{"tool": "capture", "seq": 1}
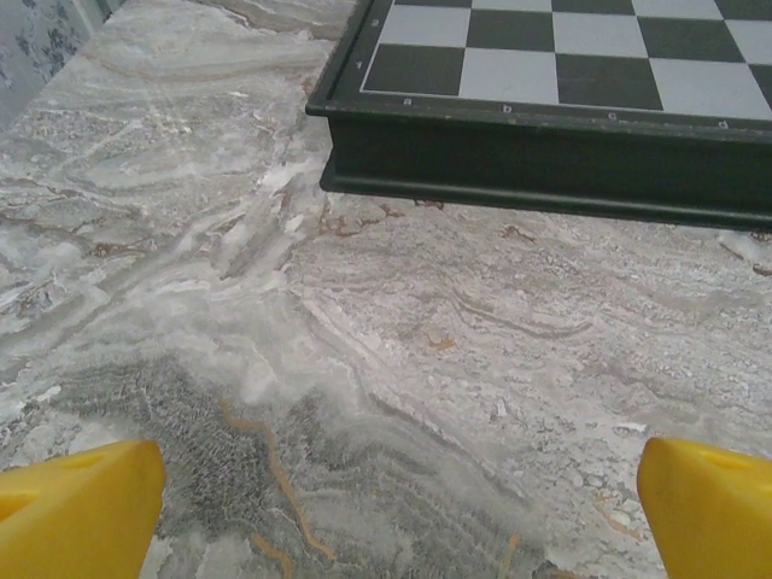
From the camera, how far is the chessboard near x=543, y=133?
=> Around 0.180m
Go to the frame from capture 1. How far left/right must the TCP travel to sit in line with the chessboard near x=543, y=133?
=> 0.055m right
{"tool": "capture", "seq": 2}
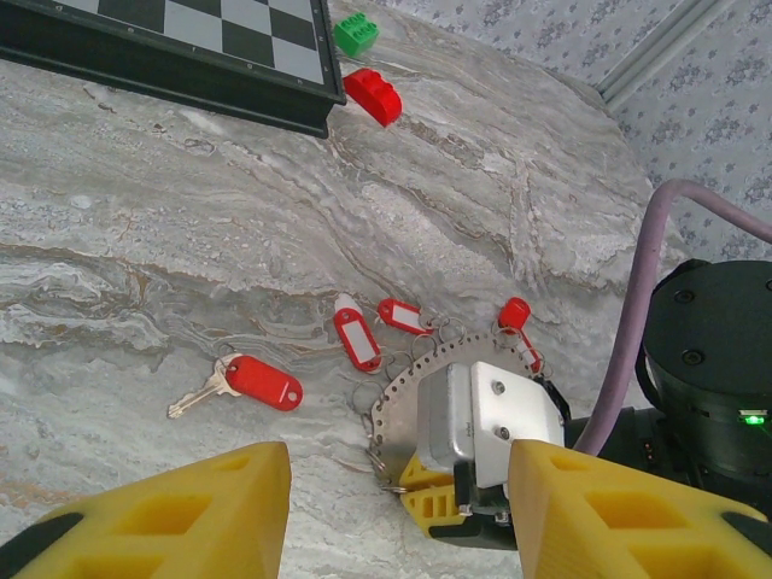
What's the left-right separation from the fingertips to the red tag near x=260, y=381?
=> 0.082m left
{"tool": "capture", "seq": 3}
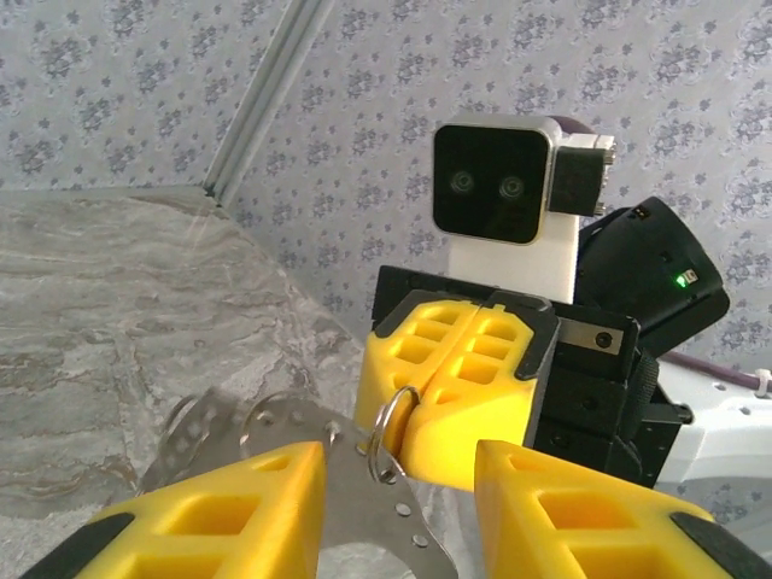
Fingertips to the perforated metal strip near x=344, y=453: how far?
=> Around 0.020m
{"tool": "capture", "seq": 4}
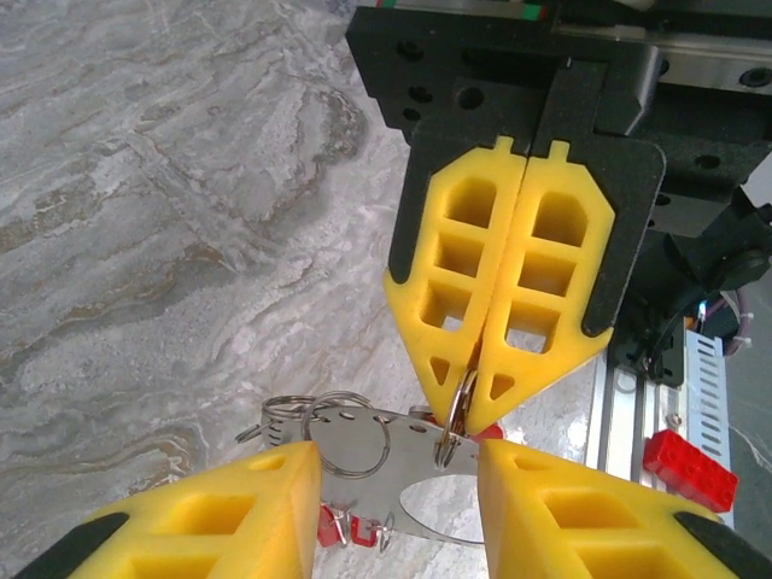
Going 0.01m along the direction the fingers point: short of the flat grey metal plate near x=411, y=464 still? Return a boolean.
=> True
